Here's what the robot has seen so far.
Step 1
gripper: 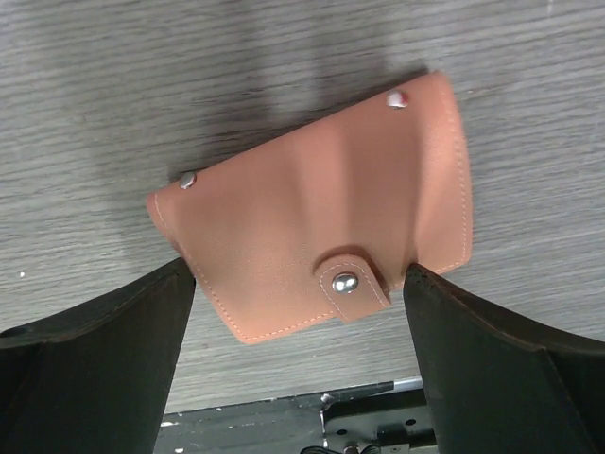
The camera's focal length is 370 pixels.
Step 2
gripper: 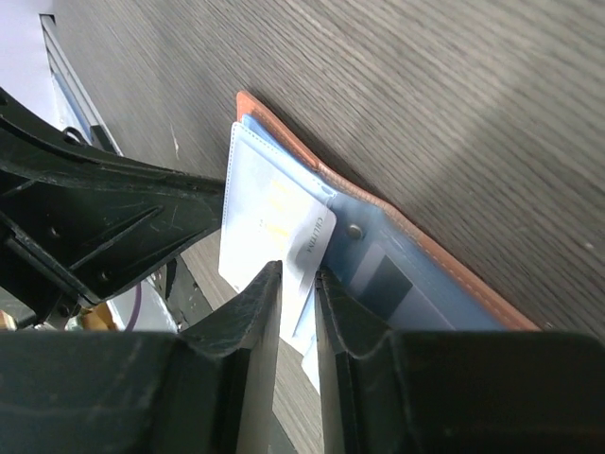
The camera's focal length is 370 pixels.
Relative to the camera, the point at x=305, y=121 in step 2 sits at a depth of 0.14 m.
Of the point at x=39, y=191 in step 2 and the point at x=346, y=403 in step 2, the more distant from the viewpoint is the point at x=39, y=191 in step 2.
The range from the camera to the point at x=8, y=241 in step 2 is 0.15 m.
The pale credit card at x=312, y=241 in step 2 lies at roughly 0.14 m from the camera.
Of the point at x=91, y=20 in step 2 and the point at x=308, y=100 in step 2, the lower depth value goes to the point at x=308, y=100 in step 2.
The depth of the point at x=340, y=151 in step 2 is 0.13 m.
